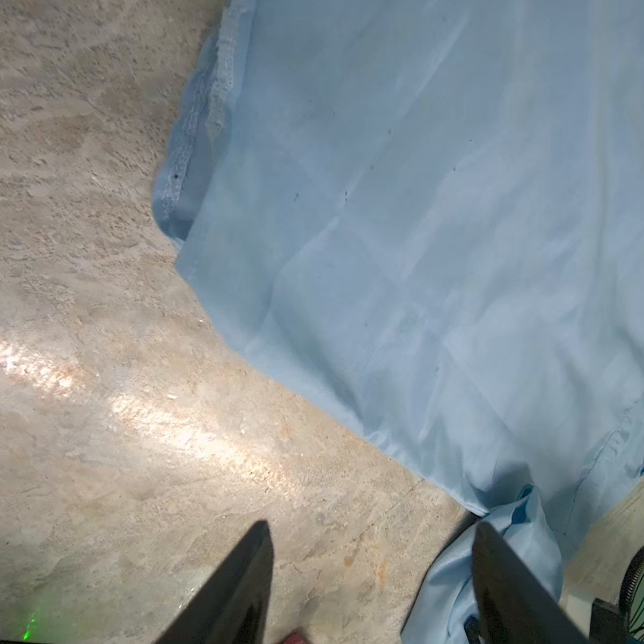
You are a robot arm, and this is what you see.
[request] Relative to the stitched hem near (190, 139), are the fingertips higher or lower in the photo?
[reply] Lower.
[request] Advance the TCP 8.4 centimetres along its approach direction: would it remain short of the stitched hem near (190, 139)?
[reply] Yes.
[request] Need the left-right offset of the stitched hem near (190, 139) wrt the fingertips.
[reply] 3.2 inches to the left.
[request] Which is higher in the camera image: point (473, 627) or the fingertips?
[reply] The fingertips.
